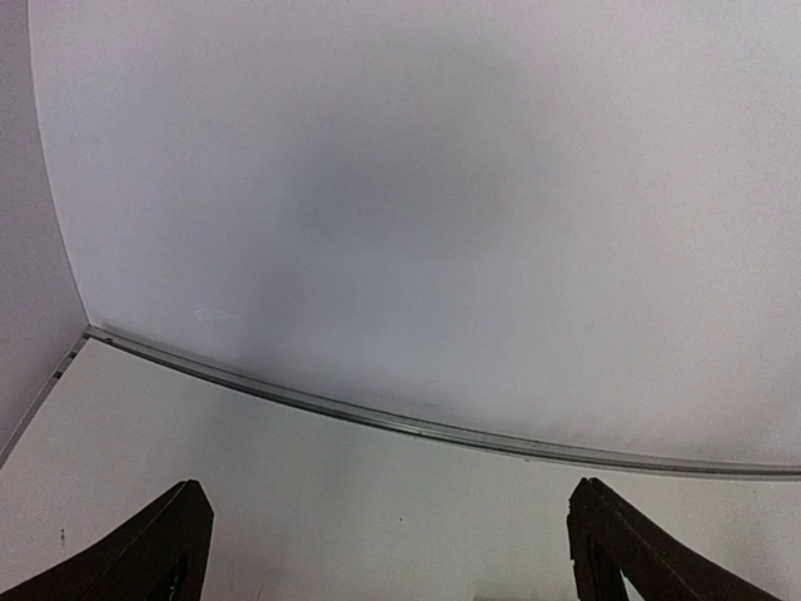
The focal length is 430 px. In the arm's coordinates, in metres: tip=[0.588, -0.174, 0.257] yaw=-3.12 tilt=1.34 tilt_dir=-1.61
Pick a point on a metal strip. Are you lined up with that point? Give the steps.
Metal strip: at (496, 443)
Going straight down, the gripper lands: below the picture
Gap right in the picture ≈ 0.177 m
Gap up in the picture ≈ 0.183 m
Picture right, in the arm's axes = (cos(yaw), sin(yaw)) = (cos(-3.12), sin(-3.12)) = (-1.000, -0.022)
Picture up, in the arm's axes = (-sin(yaw), cos(yaw)) = (0.022, -1.000)
Move = gap right × picture right + gap up × picture up = 0.177 × (-1.000, -0.022) + 0.183 × (0.022, -1.000) = (-0.173, -0.187) m
Goal = tip + move = (0.588, -0.174) + (-0.173, -0.187) = (0.415, -0.361) m
Distance to move = √((-0.173)² + (-0.187)²) = 0.255 m
Lined up (within 0.02 m)? 0.255 ≥ 0.02, so no
